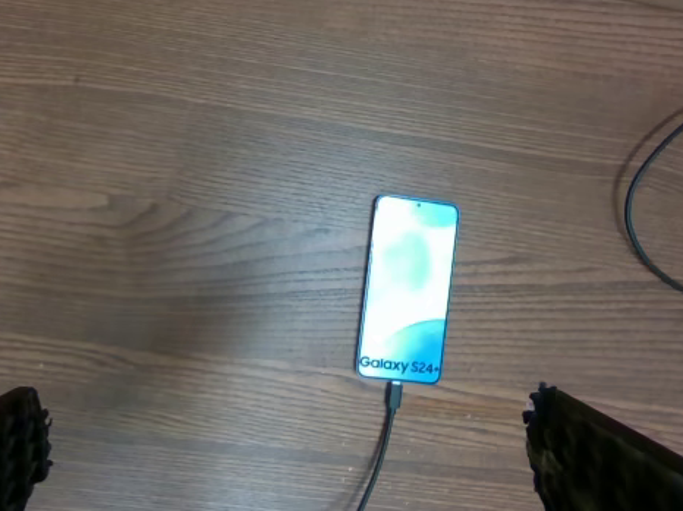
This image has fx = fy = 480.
fingertips to the little black connector at [393, 398] along approach axis: 24.1 centimetres.
L/R of the little black connector at [393, 398] w.r.t. gripper: Right.
